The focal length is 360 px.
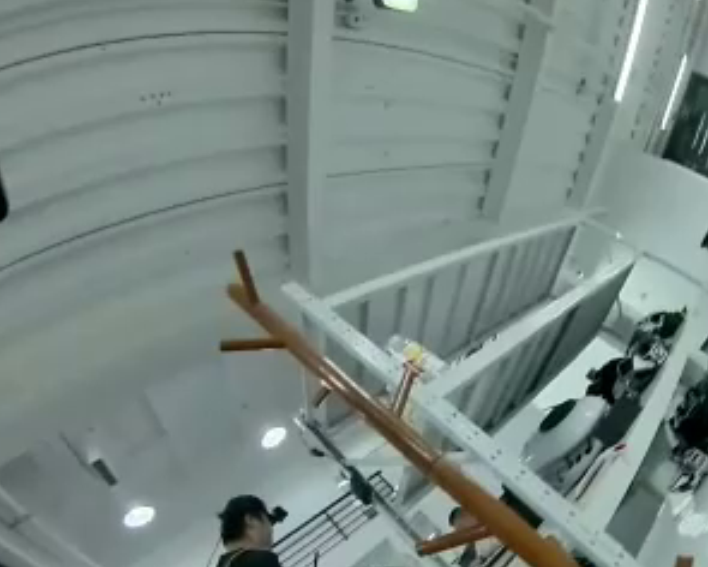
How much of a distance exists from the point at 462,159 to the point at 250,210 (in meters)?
1.575

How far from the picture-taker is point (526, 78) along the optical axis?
2.484 metres

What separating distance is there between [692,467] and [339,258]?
80.81 inches

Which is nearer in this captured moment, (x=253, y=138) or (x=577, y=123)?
(x=253, y=138)

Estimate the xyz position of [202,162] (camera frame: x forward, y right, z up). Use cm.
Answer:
(160.5, -65.7, 55.0)

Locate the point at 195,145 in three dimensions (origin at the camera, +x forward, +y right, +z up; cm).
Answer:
(155.4, -67.0, 61.1)

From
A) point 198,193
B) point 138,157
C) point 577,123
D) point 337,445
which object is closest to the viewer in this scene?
point 337,445

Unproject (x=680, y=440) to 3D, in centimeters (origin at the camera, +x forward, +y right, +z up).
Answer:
(98.0, 124.3, -51.4)

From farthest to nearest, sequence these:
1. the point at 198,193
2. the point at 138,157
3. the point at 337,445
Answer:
the point at 198,193 → the point at 138,157 → the point at 337,445

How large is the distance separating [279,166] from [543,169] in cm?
266.0

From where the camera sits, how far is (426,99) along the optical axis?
220.2cm

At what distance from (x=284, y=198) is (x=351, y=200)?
0.424 metres

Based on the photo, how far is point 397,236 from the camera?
2.541 m

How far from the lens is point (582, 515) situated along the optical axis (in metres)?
0.462

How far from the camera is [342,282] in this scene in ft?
7.873

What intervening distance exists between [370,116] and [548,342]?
4.928 feet

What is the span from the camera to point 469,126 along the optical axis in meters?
2.520

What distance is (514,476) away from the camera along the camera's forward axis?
537mm

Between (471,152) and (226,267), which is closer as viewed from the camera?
(226,267)

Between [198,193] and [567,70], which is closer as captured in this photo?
[198,193]

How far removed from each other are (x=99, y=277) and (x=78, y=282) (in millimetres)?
97

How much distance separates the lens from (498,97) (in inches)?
101.03

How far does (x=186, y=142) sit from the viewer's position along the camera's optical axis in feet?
5.007
